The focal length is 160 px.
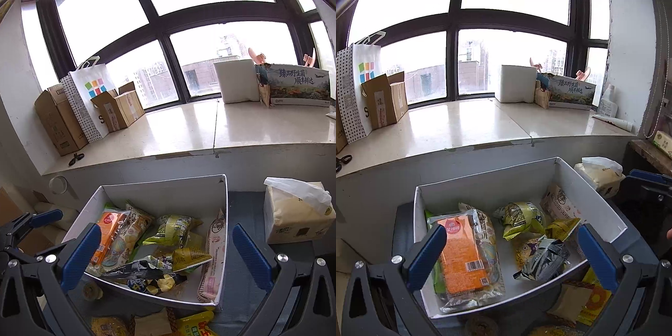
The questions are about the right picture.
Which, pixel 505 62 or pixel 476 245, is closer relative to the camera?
pixel 476 245

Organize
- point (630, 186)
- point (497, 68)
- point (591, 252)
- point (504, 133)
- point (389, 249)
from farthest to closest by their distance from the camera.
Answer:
point (497, 68)
point (389, 249)
point (504, 133)
point (630, 186)
point (591, 252)

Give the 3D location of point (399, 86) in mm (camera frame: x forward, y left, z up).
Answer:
(514, 461, 362)

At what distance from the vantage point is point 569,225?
248 mm

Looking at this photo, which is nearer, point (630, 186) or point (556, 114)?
point (630, 186)

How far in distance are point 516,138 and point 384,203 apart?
1.305 feet

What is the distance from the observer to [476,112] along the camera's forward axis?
0.548m

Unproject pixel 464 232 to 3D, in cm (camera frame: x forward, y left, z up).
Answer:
(21.7, 6.1, -9.5)

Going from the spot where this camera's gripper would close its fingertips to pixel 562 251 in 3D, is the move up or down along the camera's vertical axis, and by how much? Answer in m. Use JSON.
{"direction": "down", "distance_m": 0.065}

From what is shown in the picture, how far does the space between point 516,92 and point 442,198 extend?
0.580 meters

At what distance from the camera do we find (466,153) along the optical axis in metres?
0.344

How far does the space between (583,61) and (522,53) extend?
0.387m

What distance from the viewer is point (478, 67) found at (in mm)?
726

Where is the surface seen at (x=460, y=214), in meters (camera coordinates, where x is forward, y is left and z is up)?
(0.249, 0.072, -0.075)

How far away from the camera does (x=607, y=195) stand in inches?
14.55

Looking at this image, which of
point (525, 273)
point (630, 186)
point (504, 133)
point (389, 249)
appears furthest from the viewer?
point (389, 249)

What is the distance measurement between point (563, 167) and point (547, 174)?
1.56 inches

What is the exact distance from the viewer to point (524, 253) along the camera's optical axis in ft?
0.834

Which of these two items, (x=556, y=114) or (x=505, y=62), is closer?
(x=556, y=114)

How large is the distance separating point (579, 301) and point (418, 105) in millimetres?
953

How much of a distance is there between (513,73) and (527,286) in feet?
2.373

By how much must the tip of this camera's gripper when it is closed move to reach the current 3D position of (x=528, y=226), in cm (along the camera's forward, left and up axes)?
(14.2, -3.6, -6.2)

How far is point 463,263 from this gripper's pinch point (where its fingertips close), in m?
0.112

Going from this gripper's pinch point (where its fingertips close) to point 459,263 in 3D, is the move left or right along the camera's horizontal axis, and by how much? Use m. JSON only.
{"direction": "left", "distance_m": 0.068}

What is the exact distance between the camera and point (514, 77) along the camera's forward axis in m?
0.614

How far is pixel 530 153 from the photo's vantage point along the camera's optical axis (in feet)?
1.311

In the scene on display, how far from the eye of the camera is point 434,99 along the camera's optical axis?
73.8 cm
